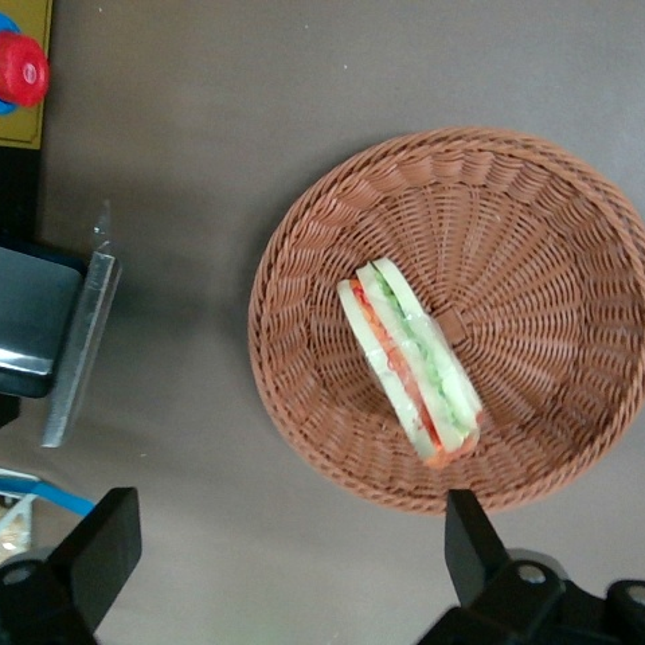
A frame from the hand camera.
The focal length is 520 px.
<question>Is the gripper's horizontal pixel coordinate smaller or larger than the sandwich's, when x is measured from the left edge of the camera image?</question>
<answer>Smaller</answer>
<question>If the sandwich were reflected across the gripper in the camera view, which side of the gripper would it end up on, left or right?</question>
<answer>Left</answer>
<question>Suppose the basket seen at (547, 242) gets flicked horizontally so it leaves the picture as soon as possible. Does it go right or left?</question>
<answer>Right</answer>
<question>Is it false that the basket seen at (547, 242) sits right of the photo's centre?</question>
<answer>No</answer>
